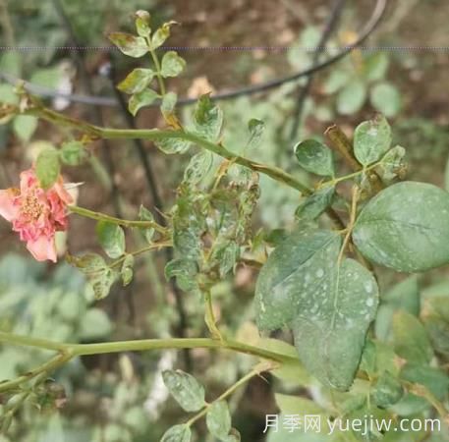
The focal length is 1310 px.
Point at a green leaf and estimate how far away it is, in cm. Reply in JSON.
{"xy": [318, 303], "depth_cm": 55.4}
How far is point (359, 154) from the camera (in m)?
0.581
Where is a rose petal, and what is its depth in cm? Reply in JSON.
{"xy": [42, 248], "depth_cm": 56.6}
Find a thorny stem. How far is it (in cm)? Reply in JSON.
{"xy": [173, 136], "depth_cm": 53.3}
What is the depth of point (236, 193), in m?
0.555
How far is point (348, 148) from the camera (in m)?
0.597
